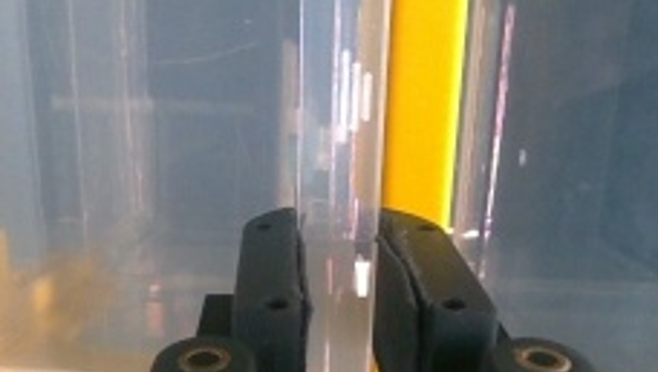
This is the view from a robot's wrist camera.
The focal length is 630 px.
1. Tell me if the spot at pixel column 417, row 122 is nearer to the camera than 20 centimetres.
Yes
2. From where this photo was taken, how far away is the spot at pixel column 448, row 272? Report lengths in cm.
Looks like 8.6 centimetres.
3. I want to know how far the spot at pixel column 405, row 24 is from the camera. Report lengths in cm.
I'd say 10.9 centimetres.
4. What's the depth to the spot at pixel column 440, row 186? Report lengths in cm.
The depth is 9.6 centimetres.
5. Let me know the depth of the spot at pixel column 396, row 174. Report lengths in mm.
Estimated at 98 millimetres.
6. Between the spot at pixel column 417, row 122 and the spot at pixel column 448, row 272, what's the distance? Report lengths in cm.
It's about 3.5 centimetres.
